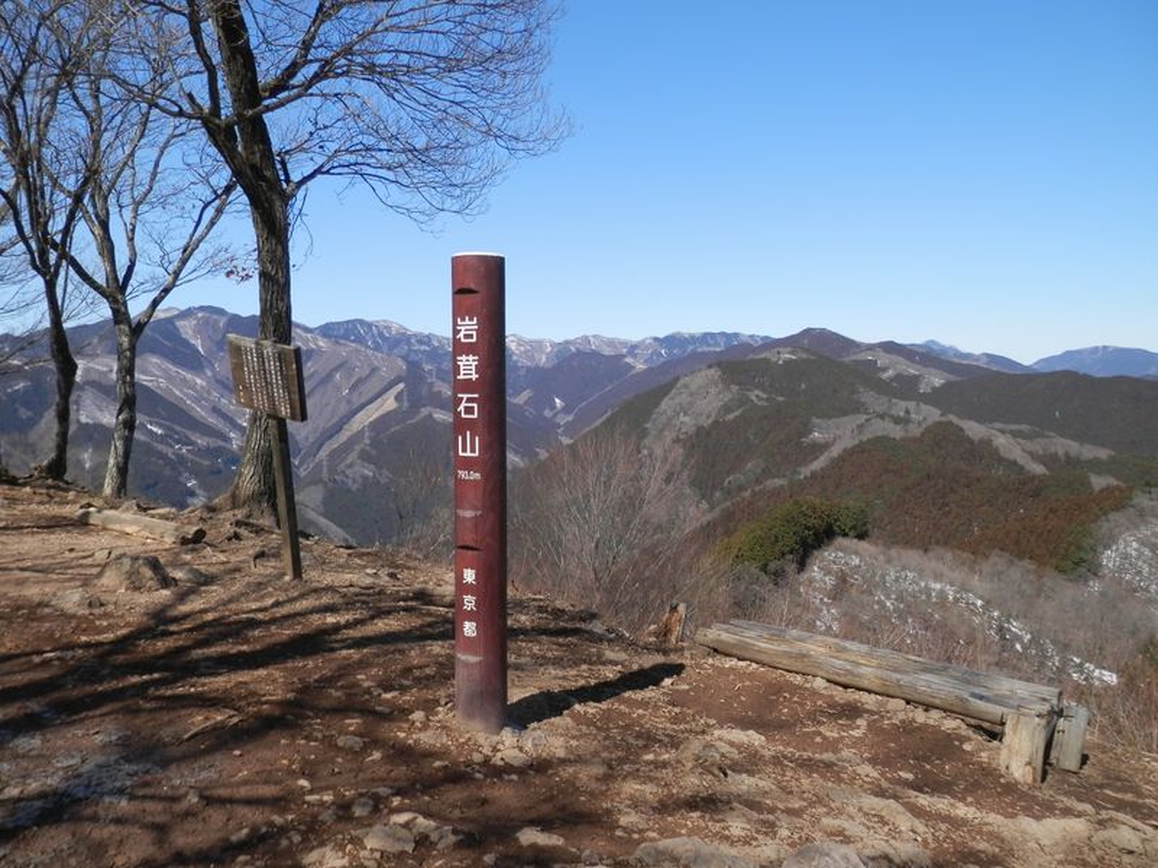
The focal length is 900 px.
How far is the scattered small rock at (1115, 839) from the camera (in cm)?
310.0
